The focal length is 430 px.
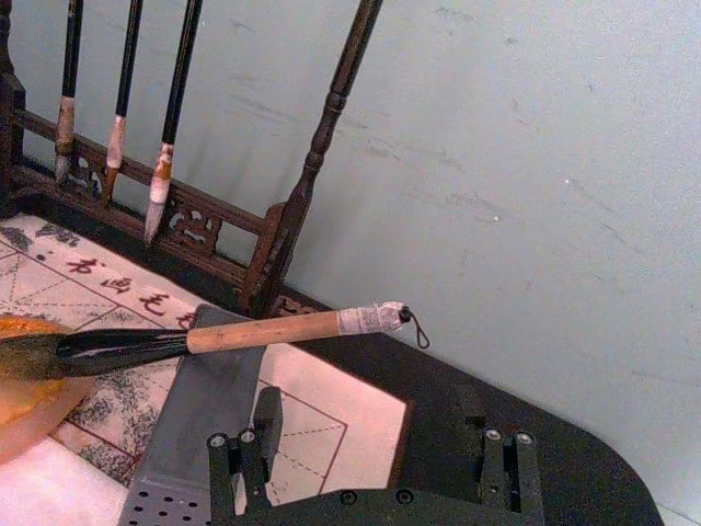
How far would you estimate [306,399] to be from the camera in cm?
32.5

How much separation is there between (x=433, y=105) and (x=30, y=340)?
1.073ft

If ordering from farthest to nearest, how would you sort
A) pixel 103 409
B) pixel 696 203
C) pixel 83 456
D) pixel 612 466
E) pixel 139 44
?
pixel 139 44 > pixel 612 466 > pixel 696 203 > pixel 103 409 > pixel 83 456

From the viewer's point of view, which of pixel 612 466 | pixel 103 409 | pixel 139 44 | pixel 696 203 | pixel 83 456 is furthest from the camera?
pixel 139 44

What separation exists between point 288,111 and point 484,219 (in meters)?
0.206

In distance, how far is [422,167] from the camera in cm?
38.7

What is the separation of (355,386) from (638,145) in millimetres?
295

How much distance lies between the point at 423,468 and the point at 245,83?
1.193 feet

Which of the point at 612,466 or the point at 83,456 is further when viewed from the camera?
the point at 612,466

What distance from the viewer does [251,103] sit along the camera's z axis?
40.9 cm

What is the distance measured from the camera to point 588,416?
0.424m

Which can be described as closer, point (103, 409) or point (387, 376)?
point (103, 409)

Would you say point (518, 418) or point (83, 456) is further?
point (518, 418)

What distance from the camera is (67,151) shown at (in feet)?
1.052

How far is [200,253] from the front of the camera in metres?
0.336

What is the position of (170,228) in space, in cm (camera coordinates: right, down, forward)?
(-13.9, -2.7, 33.7)

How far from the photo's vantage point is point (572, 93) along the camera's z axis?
13.20 inches

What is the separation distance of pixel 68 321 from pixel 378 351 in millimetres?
258

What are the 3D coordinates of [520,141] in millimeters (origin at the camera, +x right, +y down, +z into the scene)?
(144, -101, 357)

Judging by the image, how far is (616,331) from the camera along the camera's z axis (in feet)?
1.278

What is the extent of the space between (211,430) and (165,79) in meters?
0.362

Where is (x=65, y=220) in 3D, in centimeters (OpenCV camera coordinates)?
(-27.1, -4.1, 41.0)

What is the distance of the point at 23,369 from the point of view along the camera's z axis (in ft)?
0.726
